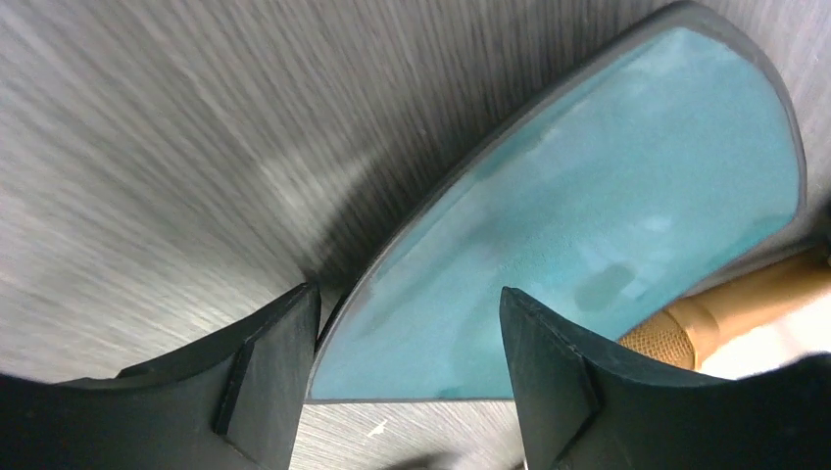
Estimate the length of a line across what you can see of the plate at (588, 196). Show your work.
Real span ≈ 20.6 cm
Edges: (316, 403), (782, 83)
Span in the image = √((782 − 316)² + (403 − 83)²) = 565 px
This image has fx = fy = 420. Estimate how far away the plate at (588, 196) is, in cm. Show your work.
Distance = focal length × real span / span in the image = 420 × 20.6 / 565 = 15.3 cm
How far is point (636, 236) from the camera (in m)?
0.169
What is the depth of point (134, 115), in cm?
9.1
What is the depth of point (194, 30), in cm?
8.3
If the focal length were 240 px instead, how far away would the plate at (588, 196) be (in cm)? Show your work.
Distance = focal length × real span / span in the image = 240 × 20.6 / 565 = 8.8 cm
